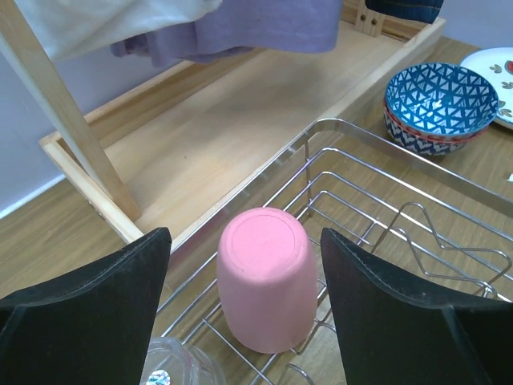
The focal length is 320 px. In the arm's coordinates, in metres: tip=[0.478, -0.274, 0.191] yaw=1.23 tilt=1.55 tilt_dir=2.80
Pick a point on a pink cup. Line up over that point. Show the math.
Pink cup: pixel (267, 277)
Where the gripper would land: (250, 267)
Gap right in the picture ≈ 0.009 m
Gap up in the picture ≈ -0.005 m
Picture right, in the arm's axes = (cos(yaw), sin(yaw)) = (cos(1.23), sin(1.23)) = (0.334, 0.942)
Picture up, in the arm's axes = (-sin(yaw), cos(yaw)) = (-0.942, 0.334)
Move = gap right × picture right + gap up × picture up = 0.009 × (0.334, 0.942) + (-0.005) × (-0.942, 0.334) = (0.008, 0.007) m
Goal = tip + move = (0.478, -0.274) + (0.008, 0.007) = (0.486, -0.267) m
Length of the move = √(0.008² + 0.007²) = 0.011 m
Already lined up (within 0.02 m)? 0.011 < 0.02, so yes
